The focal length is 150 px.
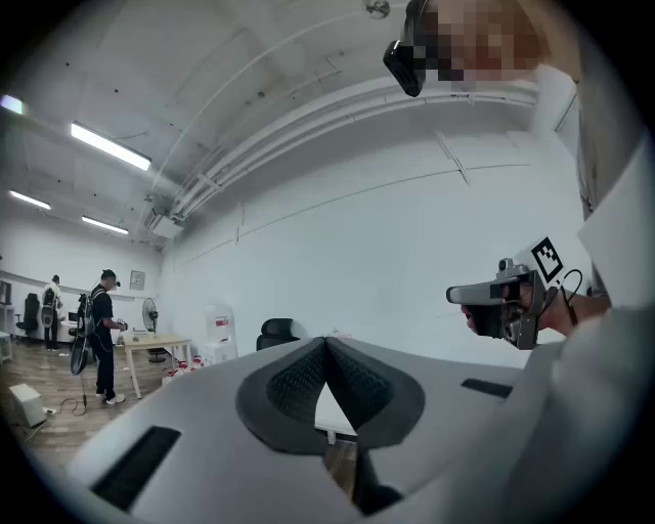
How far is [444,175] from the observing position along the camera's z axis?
0.945 m

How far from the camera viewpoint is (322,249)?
1.262 m

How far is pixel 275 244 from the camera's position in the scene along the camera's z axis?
148.3cm

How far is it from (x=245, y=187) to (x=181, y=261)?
218.3cm

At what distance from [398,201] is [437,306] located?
0.809 metres

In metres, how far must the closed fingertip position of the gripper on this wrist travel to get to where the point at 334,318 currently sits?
1.085

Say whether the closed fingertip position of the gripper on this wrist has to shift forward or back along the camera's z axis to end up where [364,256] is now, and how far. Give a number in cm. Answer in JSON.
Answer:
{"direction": "forward", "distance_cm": 100.4}

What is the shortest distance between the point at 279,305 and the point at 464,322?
143.4 centimetres

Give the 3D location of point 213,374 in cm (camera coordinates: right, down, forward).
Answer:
(-5.2, 5.2, 5.3)

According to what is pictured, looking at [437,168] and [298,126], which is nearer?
[437,168]

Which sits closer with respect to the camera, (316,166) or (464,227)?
(464,227)

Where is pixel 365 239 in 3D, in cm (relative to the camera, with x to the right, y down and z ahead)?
(31.0, -16.9, 113.1)

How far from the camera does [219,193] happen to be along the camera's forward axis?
2.260 metres

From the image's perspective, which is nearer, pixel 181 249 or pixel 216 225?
pixel 216 225

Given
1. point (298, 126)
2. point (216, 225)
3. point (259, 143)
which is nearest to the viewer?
point (298, 126)

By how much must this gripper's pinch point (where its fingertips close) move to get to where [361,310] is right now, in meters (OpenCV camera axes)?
(0.256, 0.291, 0.946)

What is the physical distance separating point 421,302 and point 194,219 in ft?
12.702

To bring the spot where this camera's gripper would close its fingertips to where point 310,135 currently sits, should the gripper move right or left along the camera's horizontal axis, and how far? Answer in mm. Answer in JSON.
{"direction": "left", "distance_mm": 133}

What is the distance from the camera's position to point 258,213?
1.690 meters

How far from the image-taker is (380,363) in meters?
0.063

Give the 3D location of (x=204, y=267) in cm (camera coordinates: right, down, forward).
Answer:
(-186.6, 8.1, 203.9)

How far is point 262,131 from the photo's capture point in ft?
3.483

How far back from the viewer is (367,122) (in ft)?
4.353

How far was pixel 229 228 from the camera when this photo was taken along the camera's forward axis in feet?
6.203

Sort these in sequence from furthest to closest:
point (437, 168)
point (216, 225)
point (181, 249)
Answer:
point (181, 249) > point (216, 225) > point (437, 168)

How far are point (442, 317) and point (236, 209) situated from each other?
2505mm

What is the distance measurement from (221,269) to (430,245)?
2272mm
